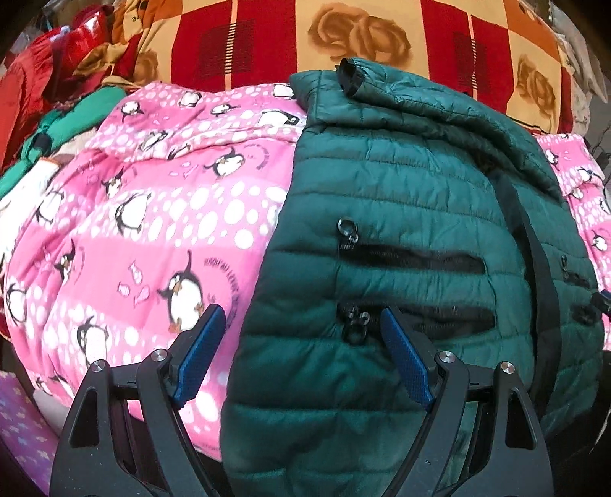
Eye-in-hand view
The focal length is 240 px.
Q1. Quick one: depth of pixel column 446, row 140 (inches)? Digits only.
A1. 8.5

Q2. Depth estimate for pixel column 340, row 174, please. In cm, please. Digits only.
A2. 18.0

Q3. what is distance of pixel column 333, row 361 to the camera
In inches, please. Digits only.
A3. 4.5

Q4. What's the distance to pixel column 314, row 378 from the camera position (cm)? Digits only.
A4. 10.9

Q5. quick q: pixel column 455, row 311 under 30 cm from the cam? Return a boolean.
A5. True

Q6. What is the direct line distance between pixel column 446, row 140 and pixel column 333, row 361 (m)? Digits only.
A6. 0.261

